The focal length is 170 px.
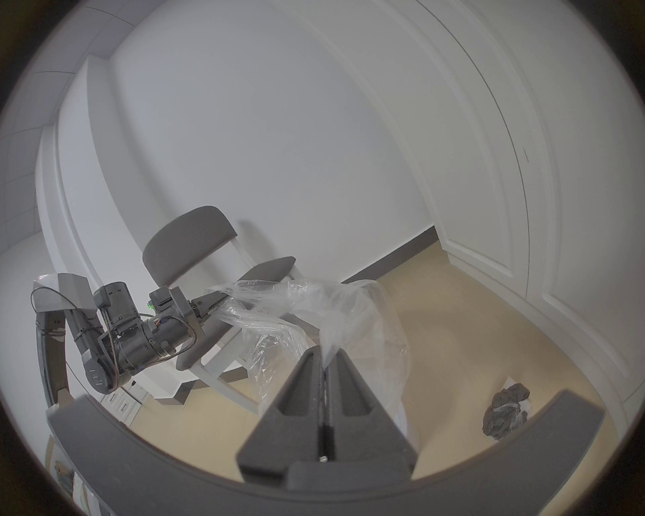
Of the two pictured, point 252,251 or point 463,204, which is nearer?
point 463,204

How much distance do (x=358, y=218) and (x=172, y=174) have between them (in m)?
0.996

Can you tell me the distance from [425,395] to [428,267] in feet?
1.823

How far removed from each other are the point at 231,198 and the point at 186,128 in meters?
0.471

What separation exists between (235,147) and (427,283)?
3.402 ft

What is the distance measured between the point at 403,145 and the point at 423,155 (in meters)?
0.091

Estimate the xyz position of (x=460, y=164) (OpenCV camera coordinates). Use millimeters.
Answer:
(319, -219, 306)

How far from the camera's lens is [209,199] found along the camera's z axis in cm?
74.1

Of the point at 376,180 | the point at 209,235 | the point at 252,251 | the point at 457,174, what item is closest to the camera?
the point at 457,174

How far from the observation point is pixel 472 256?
44.7 centimetres

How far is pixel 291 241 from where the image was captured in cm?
83.2

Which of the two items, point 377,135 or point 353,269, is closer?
point 377,135

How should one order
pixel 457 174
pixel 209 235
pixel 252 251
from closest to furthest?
pixel 457 174, pixel 209 235, pixel 252 251

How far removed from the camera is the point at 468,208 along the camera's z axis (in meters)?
0.368

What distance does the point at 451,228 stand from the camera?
19.72 inches

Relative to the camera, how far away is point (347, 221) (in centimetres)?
80.4

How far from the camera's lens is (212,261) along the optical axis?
84.0cm

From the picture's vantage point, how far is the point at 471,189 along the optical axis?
0.319m

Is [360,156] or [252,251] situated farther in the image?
[252,251]

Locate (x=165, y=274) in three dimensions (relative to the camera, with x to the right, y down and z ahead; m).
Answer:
(-0.597, 0.059, 0.522)

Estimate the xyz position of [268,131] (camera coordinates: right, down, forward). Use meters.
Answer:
(-0.237, -0.558, 0.642)

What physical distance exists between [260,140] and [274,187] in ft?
0.753

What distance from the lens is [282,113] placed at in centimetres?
61.3
